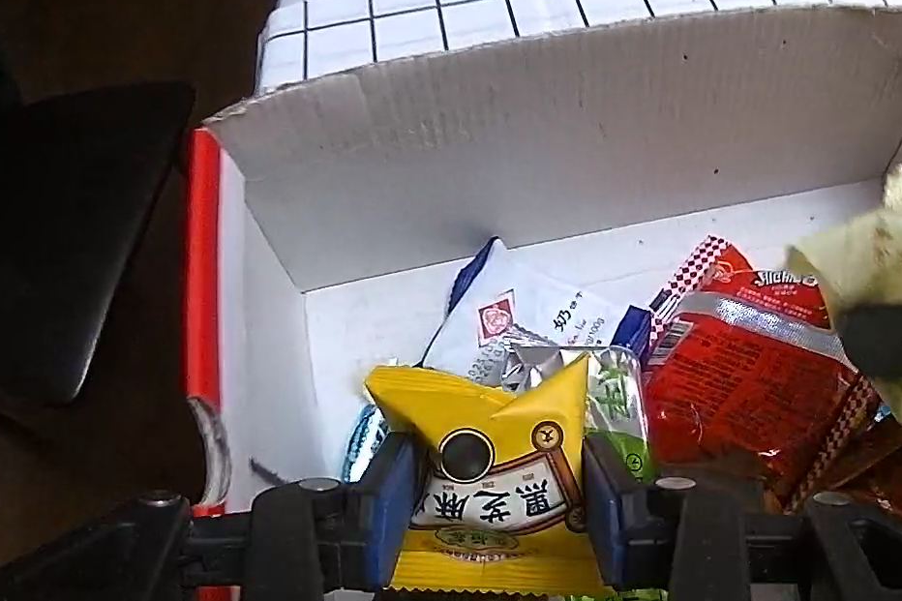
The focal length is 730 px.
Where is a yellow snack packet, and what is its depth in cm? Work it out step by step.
Pixel: (500, 503)
Edges: (478, 384), (494, 590)
Span in the image = sqrt((494 - 478)**2 + (590 - 384)**2) = 207 px
Physical span ~ 4.2 cm
Depth = focal length * physical span / span in the image = 730 * 4.2 / 207 = 14.8 cm
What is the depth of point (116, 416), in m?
1.048
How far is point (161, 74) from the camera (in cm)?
141.9
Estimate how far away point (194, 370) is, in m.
0.171
